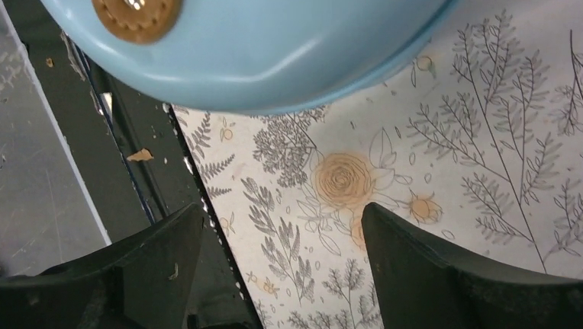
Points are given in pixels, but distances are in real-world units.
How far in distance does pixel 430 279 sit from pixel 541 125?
0.497 ft

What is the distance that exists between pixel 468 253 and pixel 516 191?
13.4 centimetres

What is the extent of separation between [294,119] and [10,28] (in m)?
0.28

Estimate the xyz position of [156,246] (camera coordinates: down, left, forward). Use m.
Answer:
(0.024, 0.040, 0.096)

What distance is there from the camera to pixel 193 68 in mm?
64

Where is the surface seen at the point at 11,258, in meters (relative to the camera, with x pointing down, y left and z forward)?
(0.110, 0.327, 0.372)

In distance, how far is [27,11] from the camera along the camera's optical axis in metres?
0.28

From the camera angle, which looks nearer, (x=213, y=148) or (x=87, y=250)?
(x=213, y=148)

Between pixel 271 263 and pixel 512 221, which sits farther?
pixel 271 263

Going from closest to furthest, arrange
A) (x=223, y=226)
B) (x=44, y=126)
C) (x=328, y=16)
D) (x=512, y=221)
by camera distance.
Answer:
(x=328, y=16), (x=512, y=221), (x=223, y=226), (x=44, y=126)

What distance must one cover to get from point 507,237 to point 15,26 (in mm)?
420

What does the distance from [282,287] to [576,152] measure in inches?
8.23

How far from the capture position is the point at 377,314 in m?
0.24

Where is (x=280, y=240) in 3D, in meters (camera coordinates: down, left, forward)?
(0.058, 0.009, 0.252)

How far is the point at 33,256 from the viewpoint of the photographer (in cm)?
35.8

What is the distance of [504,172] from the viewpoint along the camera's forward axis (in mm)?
193

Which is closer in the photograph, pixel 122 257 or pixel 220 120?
pixel 122 257

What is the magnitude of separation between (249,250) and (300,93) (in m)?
0.22

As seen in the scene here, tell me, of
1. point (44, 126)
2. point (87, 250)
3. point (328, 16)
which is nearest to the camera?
point (328, 16)

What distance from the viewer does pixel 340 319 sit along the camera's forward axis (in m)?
0.25

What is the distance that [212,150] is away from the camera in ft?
0.83

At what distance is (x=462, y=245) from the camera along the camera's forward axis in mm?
210

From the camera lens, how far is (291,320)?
0.874 feet
